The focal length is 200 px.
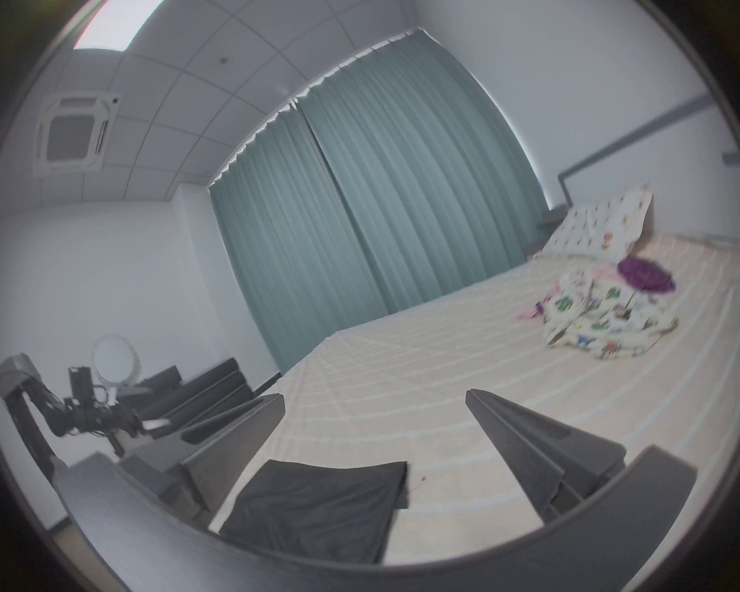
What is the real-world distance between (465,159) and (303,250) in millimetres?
1697

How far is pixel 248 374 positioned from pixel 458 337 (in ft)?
7.613

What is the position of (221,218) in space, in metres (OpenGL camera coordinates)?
(-1.973, 1.035, -2.192)

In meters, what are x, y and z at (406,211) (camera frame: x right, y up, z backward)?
(0.305, 0.700, -1.572)

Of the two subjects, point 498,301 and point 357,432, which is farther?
point 498,301

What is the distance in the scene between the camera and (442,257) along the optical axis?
5.168ft

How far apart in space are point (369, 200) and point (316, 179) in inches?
23.34

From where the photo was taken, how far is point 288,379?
3.055 ft

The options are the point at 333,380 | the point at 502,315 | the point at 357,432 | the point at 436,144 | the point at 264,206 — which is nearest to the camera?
the point at 357,432

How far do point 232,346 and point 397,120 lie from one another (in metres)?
2.836

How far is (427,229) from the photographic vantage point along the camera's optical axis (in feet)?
5.105

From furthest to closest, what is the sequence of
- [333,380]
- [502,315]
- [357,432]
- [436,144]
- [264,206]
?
[264,206] > [436,144] > [333,380] > [502,315] > [357,432]

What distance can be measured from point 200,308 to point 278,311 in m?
0.899

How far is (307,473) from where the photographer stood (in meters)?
0.296

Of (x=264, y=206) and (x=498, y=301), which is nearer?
(x=498, y=301)

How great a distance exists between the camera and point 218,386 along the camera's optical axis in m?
1.703

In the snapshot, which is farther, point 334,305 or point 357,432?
point 334,305

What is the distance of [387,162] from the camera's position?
1511 millimetres

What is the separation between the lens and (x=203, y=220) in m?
2.040

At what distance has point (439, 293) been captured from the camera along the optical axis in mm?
1652

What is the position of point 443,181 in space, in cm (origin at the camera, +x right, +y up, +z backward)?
(60.2, 92.4, -142.4)

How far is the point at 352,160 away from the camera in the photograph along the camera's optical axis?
158.6 cm

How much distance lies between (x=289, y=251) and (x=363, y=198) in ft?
3.090
